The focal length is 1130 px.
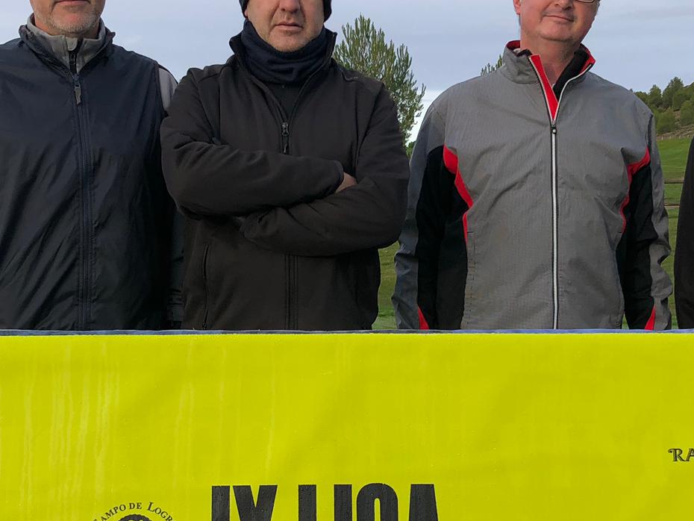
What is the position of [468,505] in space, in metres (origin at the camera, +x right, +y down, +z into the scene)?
(0.23, 0.47, 2.15)

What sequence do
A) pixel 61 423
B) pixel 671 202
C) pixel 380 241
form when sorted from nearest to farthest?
1. pixel 61 423
2. pixel 380 241
3. pixel 671 202

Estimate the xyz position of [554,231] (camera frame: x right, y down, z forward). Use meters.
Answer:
(0.62, -0.08, 3.40)

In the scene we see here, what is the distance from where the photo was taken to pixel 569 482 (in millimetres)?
2155

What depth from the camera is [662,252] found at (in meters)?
3.66

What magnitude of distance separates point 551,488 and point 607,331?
339 mm

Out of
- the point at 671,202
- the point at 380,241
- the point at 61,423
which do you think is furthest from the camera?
the point at 671,202

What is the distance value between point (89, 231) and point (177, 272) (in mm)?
348

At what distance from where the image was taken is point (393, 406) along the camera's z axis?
2.19 metres

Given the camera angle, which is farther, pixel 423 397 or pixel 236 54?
pixel 236 54

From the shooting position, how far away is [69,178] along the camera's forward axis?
3221mm

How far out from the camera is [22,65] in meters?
3.35

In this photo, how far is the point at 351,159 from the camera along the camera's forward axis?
3.24 meters

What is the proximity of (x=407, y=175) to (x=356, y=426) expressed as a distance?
1.15 m

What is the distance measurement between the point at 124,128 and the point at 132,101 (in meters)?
0.11

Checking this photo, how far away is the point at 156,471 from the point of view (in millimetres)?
2135

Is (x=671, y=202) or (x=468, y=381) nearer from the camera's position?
(x=468, y=381)

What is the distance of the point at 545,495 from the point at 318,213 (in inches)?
45.7

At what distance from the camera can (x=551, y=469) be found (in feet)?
7.10

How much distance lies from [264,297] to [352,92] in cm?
67

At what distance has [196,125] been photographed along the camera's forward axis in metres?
3.21

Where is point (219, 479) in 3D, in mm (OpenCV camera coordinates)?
(-245, 422, 2139)

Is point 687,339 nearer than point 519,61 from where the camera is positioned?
Yes
